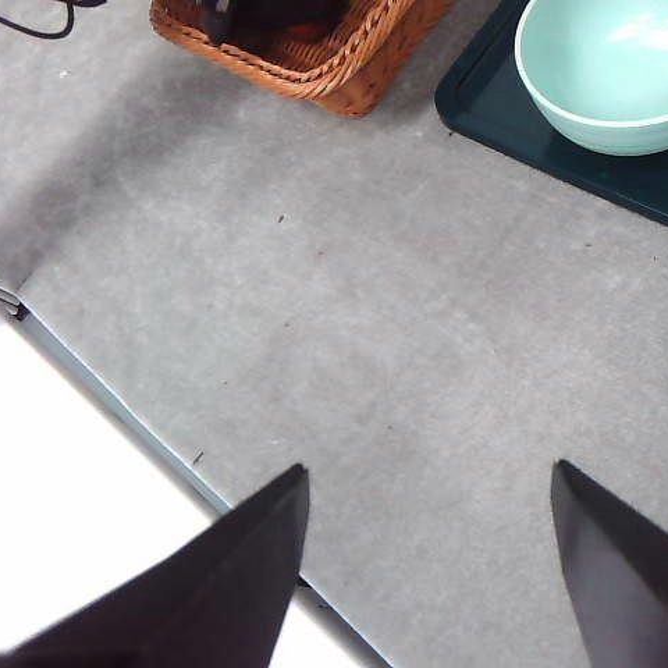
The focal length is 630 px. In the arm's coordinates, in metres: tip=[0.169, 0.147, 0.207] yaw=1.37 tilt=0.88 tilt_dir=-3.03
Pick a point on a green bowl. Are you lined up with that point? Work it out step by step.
Green bowl: at (631, 77)
Where the gripper would land if lowered straight down: (570, 571)
Offset right in the image ~ 0.059 m
Offset up in the image ~ 0.261 m
Image right, in the arm's axes = (cos(yaw), sin(yaw)) = (cos(1.37), sin(1.37)) = (0.199, 0.980)
Image up, in the arm's axes = (-sin(yaw), cos(yaw)) = (-0.980, 0.199)
Move = offset right * image right + offset up * image up = 0.059 * (0.199, 0.980) + 0.261 * (-0.980, 0.199) = (-0.244, 0.110) m
Goal = tip + move = (0.169, 0.147) + (-0.244, 0.110) = (-0.075, 0.257) m
Distance to move = sqrt((-0.244)**2 + 0.110**2) = 0.268 m
Lined up (within 0.02 m)? 0.268 >= 0.02, so no
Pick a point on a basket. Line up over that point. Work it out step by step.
Basket: at (343, 73)
Where the gripper would land if lowered straight down: (570, 571)
Offset right in the image ~ -0.092 m
Offset up in the image ~ 0.258 m
Image right, in the arm's axes = (cos(yaw), sin(yaw)) = (cos(1.37), sin(1.37)) = (0.199, 0.980)
Image up, in the arm's axes = (-sin(yaw), cos(yaw)) = (-0.980, 0.199)
Move = offset right * image right + offset up * image up = -0.092 * (0.199, 0.980) + 0.258 * (-0.980, 0.199) = (-0.271, -0.039) m
Goal = tip + move = (0.169, 0.147) + (-0.271, -0.039) = (-0.102, 0.108) m
Distance to move = sqrt((-0.271)**2 + (-0.039)**2) = 0.274 m
Lined up before moving (within 0.02 m)? 0.274 >= 0.02, so no
